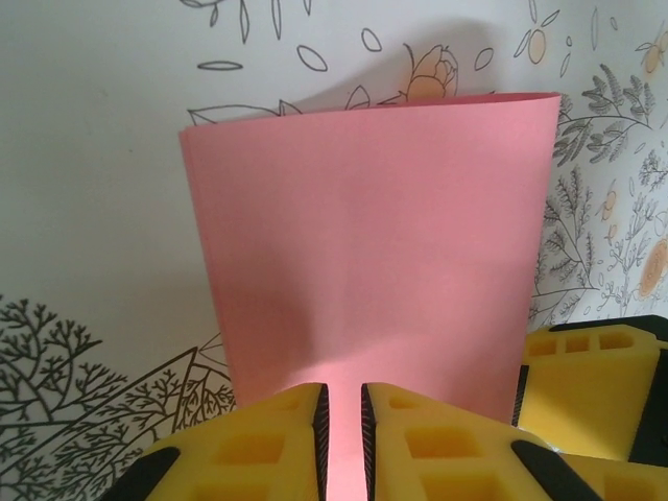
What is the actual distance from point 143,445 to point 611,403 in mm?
143

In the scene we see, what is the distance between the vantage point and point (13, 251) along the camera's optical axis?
6.0 centimetres

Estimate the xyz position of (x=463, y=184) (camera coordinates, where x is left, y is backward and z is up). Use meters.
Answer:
(-0.031, -0.099, 0.016)

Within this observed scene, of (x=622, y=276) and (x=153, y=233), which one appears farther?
(x=622, y=276)

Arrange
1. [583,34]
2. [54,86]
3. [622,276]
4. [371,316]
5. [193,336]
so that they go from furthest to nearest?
[622,276] → [583,34] → [371,316] → [193,336] → [54,86]

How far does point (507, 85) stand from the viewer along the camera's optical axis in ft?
0.387

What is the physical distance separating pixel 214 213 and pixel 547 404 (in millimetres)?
137

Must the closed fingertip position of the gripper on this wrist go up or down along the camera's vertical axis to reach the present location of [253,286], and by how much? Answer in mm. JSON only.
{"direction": "up", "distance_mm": 27}

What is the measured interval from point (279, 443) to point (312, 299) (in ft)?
0.109

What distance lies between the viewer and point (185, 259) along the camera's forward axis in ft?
0.250

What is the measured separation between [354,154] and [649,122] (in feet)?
0.586

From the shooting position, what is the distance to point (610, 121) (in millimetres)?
163

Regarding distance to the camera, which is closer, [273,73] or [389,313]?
[273,73]

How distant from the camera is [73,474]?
75 millimetres

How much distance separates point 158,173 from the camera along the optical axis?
0.227 ft

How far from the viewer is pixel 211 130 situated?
0.236ft

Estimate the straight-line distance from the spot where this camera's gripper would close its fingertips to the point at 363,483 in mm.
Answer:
45

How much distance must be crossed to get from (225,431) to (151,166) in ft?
0.153

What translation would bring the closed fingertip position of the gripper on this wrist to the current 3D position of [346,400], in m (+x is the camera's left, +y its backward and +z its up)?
(0.000, -0.013, -0.005)

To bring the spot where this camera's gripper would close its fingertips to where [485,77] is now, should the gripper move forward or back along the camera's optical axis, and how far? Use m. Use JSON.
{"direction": "forward", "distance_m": 0.018}

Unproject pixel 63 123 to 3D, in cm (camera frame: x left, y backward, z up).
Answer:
(4.1, -6.0, 1.9)

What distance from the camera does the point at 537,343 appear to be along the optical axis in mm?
154

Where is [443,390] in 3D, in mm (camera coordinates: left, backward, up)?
(-31, -120, -41)

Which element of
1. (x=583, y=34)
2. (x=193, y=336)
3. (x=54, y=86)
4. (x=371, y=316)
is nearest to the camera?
(x=54, y=86)

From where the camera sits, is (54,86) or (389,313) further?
(389,313)

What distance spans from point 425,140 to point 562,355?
0.328ft

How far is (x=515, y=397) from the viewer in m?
0.137
